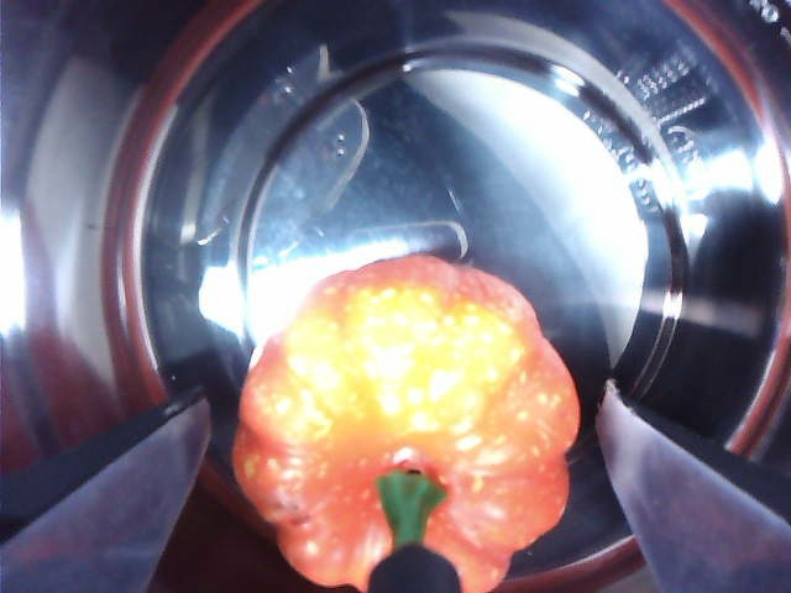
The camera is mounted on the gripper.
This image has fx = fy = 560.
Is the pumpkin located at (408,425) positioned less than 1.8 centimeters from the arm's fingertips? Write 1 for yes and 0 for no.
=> 0
